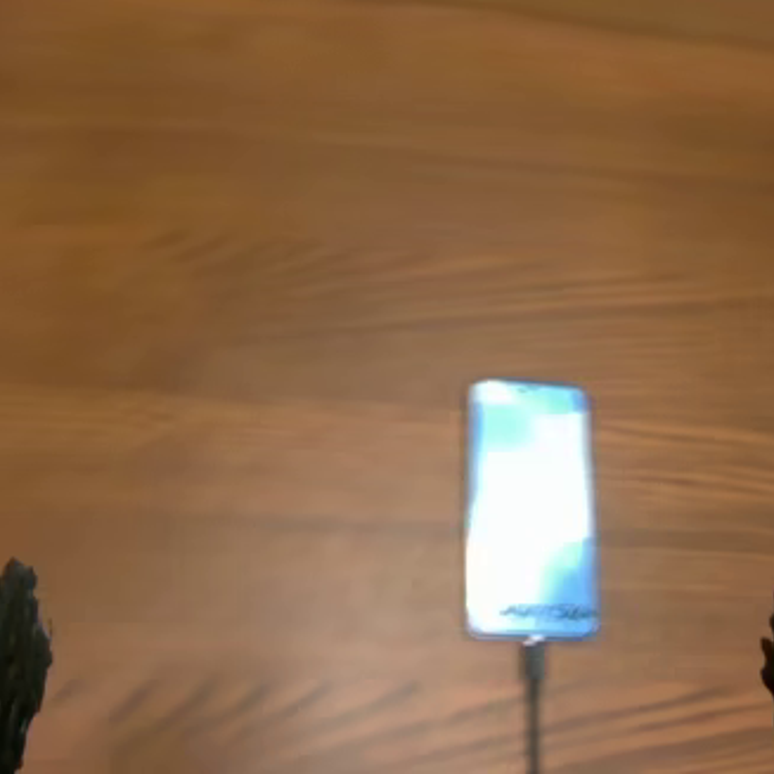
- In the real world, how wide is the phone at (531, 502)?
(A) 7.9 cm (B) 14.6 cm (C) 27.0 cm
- (A)
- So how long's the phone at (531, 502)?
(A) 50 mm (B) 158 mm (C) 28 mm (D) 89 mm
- (B)
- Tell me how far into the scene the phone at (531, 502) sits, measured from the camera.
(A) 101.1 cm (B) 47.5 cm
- (B)
